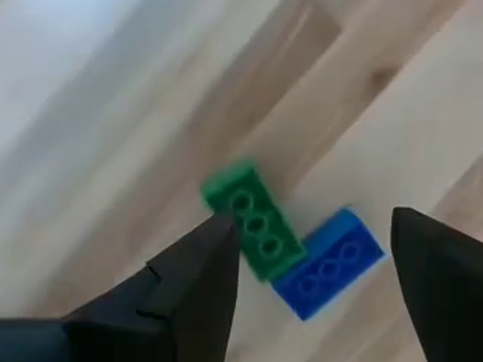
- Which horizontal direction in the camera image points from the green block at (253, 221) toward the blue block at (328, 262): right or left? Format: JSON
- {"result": "right"}
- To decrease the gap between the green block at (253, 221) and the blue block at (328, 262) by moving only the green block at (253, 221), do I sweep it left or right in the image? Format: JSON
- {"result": "right"}
